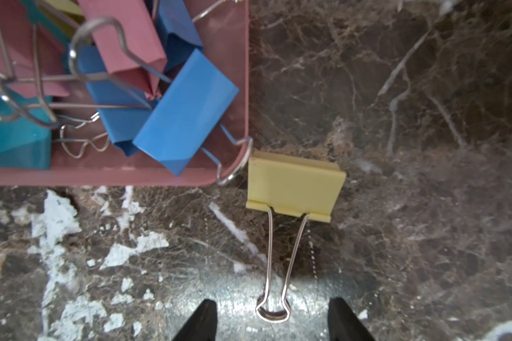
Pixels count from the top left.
### Which side of the pink binder clip @ (26, 89) do I nudge, left or right, so it ends up closer to the middle of the image?
Left

### Which side of the yellow clip @ (294, 185), left or right in the camera view, faces away from the pink binder clip @ (26, 89)?
Right

